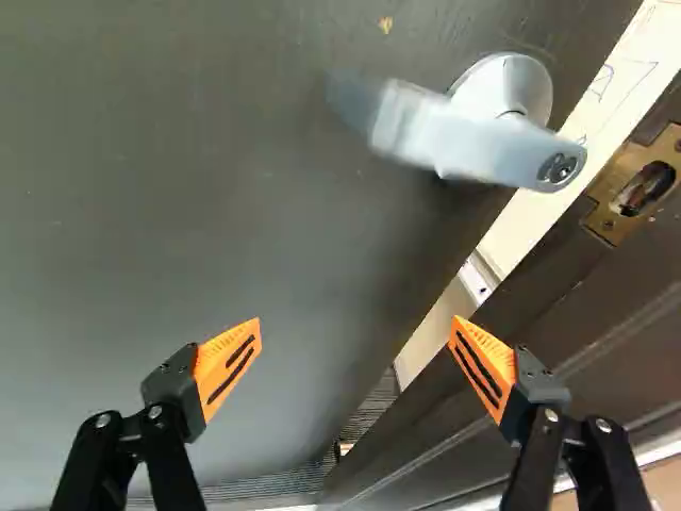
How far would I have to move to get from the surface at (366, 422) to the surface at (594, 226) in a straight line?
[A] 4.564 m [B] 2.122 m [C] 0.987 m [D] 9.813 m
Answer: [C] 0.987 m
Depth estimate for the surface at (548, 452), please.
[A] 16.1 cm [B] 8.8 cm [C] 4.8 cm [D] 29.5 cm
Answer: [B] 8.8 cm
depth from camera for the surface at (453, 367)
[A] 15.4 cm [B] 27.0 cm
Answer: [B] 27.0 cm
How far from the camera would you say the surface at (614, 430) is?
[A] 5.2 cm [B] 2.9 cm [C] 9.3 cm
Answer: [C] 9.3 cm
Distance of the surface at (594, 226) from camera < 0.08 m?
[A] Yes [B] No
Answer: [B] No
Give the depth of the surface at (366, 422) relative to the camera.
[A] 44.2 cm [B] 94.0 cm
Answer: [B] 94.0 cm
